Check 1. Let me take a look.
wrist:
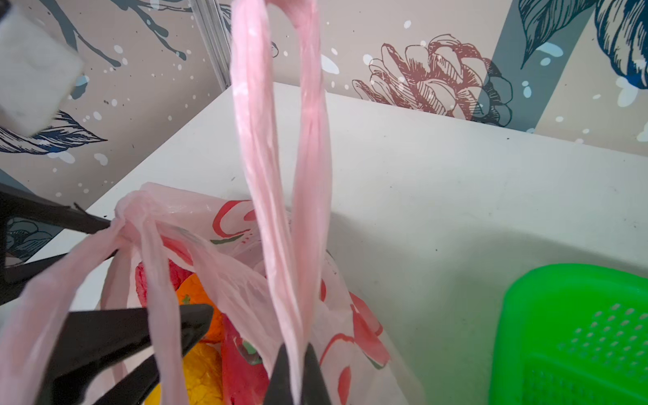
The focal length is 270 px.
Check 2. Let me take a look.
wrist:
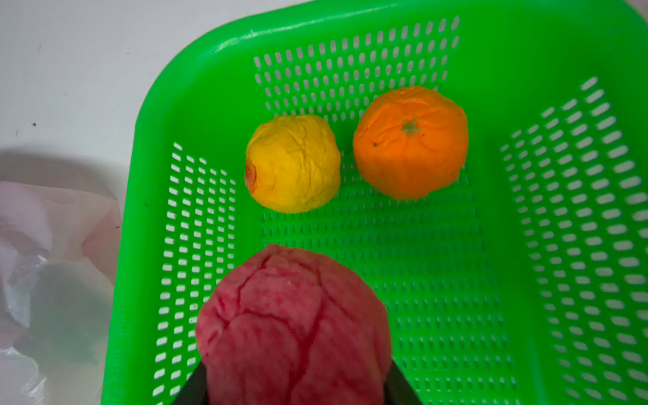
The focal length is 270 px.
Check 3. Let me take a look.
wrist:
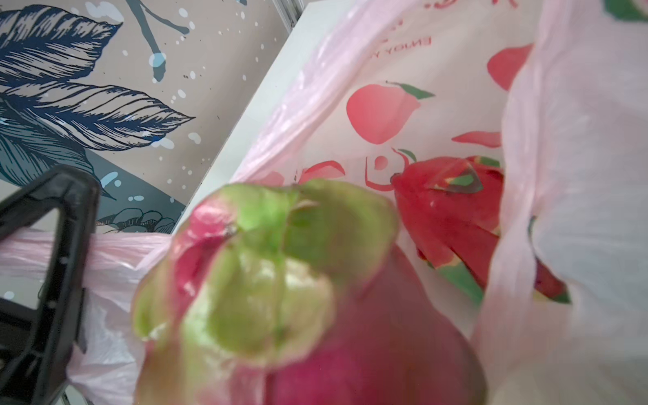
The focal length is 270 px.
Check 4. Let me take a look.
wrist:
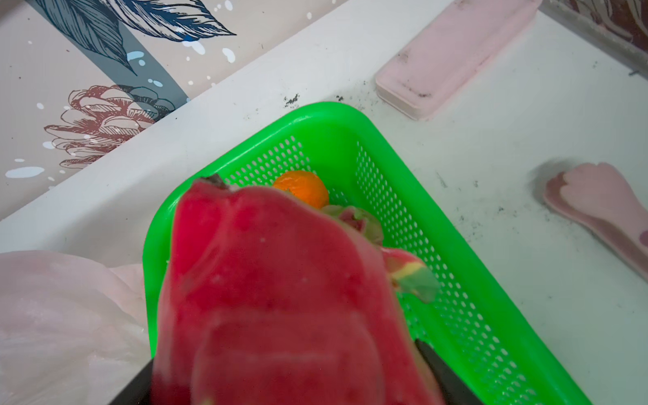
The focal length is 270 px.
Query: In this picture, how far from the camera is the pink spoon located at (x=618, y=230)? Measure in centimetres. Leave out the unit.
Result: 24.4
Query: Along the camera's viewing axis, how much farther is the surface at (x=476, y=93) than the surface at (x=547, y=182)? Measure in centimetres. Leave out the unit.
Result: 5.9
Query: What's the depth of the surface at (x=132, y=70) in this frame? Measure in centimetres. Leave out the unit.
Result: 45.3
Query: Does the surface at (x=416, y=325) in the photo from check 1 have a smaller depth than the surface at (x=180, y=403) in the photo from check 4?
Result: no
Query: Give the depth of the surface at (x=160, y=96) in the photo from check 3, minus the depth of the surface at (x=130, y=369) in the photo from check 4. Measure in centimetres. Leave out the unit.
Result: 18.3
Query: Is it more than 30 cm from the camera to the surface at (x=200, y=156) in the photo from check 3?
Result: yes
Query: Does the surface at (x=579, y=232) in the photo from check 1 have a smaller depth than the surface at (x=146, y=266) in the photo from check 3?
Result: no
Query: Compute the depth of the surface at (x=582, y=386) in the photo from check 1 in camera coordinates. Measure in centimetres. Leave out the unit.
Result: 25.7
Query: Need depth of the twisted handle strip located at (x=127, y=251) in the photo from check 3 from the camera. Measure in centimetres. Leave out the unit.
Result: 10.9
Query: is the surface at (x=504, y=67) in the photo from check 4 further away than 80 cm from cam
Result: no
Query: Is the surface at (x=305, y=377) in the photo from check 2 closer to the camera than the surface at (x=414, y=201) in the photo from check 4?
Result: yes
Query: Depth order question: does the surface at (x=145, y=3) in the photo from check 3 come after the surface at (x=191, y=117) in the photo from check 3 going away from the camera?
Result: no
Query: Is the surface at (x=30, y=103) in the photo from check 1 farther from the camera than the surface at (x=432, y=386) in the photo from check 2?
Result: no
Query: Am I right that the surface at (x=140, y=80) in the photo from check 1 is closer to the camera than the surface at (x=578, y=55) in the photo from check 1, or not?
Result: no
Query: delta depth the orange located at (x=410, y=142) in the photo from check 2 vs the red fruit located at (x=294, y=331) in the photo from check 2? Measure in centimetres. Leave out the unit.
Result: 9.6
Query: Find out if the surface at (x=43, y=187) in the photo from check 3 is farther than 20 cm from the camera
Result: no
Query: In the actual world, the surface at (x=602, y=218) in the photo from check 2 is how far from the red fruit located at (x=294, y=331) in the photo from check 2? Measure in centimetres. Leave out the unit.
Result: 17.1
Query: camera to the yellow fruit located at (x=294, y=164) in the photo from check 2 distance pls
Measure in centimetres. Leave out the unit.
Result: 16.9
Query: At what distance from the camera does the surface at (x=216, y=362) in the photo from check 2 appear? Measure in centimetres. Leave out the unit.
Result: 6.9
